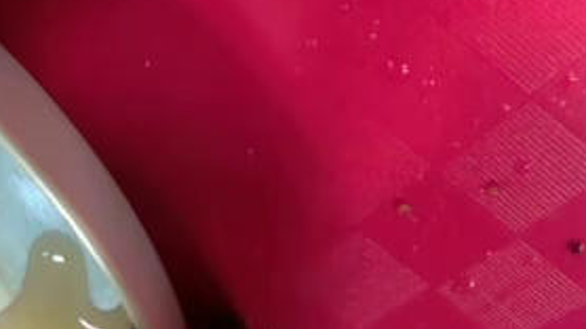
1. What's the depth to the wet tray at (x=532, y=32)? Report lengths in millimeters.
Close to 69 millimeters.
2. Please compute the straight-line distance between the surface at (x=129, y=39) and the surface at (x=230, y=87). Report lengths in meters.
~0.013 meters
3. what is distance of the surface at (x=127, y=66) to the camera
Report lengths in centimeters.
Its depth is about 7.7 centimeters.
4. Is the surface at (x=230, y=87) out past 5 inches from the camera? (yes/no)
no
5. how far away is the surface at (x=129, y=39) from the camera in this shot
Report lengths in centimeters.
Close to 7.5 centimeters.
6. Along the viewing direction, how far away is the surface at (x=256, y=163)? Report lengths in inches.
Somewhere near 3.2 inches.
